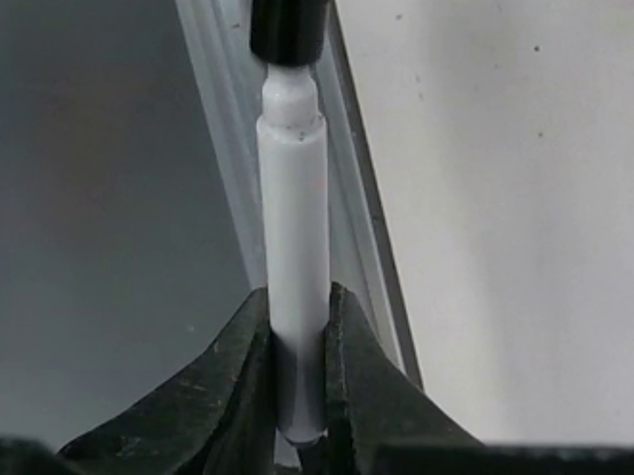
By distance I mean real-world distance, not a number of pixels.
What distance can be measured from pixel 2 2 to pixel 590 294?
15.74 inches

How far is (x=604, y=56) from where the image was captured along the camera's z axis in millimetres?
295

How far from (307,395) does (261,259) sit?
338 mm

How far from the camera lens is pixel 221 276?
45.0cm

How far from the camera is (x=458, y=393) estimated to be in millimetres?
384

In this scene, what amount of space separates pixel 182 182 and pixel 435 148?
0.17m

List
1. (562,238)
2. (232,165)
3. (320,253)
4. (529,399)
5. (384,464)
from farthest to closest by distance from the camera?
(232,165) → (529,399) → (562,238) → (320,253) → (384,464)

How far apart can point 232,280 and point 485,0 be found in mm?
219

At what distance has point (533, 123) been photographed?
319 mm

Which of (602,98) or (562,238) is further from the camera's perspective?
(562,238)

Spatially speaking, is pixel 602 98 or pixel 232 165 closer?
pixel 602 98

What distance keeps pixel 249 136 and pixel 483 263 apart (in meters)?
0.14

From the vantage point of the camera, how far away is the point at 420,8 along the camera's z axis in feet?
1.09

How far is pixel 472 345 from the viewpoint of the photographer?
1.217 feet

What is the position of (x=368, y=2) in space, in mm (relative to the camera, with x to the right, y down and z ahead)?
(24, -108, 344)

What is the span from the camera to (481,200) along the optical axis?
0.34 metres

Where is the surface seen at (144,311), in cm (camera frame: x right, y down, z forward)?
(-11.3, 4.8, 50.0)

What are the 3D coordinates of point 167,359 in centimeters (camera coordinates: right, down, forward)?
(-9.9, 8.0, 50.2)

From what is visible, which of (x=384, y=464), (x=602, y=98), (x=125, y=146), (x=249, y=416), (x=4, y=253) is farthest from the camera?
(x=4, y=253)

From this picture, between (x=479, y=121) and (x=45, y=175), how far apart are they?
0.32 m

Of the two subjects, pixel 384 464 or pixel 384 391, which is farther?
pixel 384 391

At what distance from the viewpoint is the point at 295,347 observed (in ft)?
0.38

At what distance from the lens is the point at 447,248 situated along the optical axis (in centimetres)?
36.2
